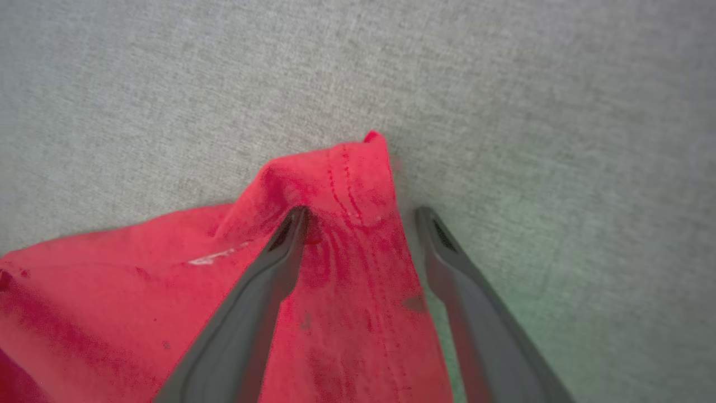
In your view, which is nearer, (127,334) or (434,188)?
(434,188)

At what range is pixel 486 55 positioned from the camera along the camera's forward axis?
3.73 inches

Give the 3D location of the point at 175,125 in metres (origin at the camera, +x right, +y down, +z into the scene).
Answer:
(-0.077, -0.031, 0.115)

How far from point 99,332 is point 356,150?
15.5cm

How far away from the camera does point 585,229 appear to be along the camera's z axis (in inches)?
3.68

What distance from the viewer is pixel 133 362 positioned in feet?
0.407

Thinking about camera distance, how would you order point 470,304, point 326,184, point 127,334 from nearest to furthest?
1. point 470,304
2. point 326,184
3. point 127,334

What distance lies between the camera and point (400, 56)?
0.325 ft

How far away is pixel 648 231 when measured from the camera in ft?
0.298

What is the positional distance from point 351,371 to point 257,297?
61mm

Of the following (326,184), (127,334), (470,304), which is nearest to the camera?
(470,304)

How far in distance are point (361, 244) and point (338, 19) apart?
85 millimetres

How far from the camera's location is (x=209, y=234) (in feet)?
0.350

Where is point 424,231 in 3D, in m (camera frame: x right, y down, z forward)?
(0.023, 0.011, 0.092)

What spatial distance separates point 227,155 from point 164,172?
3.2 centimetres

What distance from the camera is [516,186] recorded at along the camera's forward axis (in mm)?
96

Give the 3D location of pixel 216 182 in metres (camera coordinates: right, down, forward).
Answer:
(-0.058, -0.006, 0.113)

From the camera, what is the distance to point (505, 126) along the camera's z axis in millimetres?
95

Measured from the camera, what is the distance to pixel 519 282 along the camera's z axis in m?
0.098

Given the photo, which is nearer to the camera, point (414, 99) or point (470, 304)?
point (470, 304)

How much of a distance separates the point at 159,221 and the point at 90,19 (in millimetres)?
103

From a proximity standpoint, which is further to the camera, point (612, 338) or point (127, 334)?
point (127, 334)

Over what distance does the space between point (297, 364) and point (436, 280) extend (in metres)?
0.069
